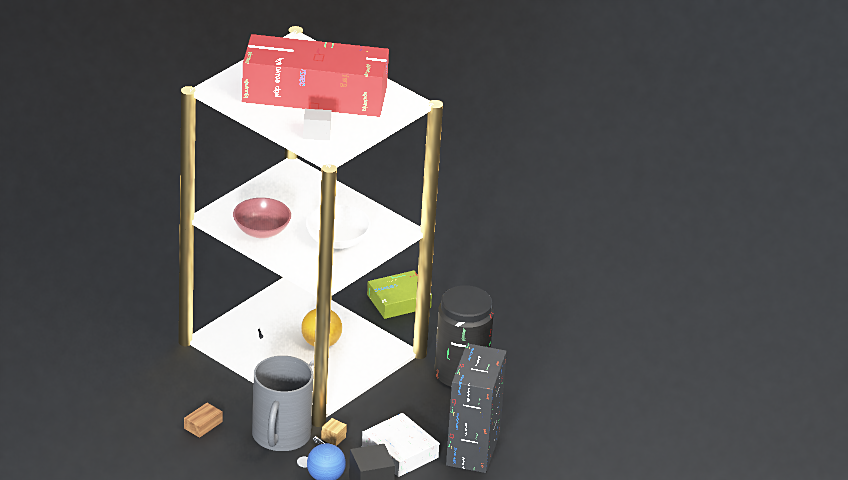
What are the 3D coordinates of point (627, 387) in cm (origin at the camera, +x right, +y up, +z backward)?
(31.0, -22.5, -523.1)

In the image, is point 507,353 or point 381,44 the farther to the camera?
point 381,44

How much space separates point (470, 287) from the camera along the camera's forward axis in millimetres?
5177

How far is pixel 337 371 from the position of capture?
5216mm

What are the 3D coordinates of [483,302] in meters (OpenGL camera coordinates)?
(0.089, -0.094, -5.149)

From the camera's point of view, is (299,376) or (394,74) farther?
(394,74)

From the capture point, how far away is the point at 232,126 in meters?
5.74

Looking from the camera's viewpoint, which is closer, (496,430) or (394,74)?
(496,430)

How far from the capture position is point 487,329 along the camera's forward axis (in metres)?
5.15

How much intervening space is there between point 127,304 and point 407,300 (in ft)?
1.43

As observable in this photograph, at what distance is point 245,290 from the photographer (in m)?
5.38

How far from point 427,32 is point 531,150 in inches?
15.33

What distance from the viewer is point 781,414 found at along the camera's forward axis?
5.20 meters

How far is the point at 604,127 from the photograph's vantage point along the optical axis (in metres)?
5.79

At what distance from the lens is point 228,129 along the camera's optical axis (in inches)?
225.73

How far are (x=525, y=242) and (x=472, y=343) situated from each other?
40.9cm

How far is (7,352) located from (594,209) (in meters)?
1.01

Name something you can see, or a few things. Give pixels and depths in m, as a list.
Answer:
- box (315,75): 4.931 m
